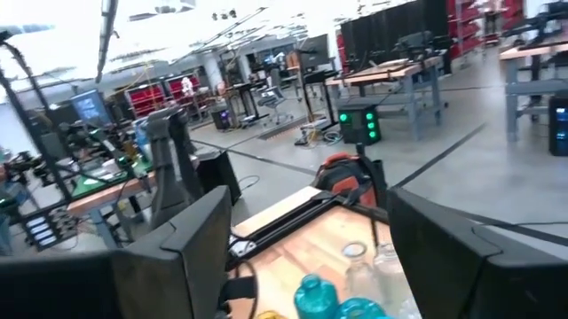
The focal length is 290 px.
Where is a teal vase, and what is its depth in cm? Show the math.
Location: (316, 301)
Opposite edges: (295, 296), (336, 296)
Apparent size = 336 − 295 = 41 px
Actual size ≈ 5.9 cm
Distance from the camera = focal length × actual size / apparent size = 290 × 5.9 / 41 = 41.7 cm
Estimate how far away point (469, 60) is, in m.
5.671
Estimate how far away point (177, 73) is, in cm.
521.9
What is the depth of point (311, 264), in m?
0.660
